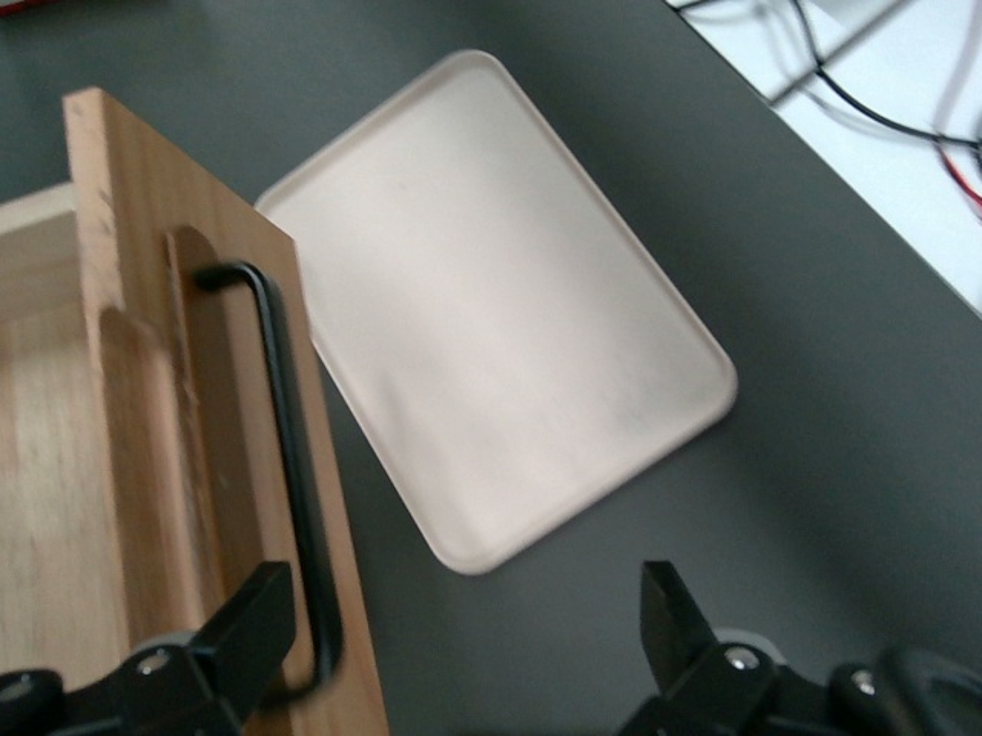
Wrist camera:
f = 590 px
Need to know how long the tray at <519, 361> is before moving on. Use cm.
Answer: around 39.9 cm
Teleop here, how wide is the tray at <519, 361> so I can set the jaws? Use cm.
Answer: around 27.5 cm
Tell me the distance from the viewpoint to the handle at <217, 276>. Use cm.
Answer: around 22.3 cm
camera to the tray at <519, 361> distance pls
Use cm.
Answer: around 48.8 cm
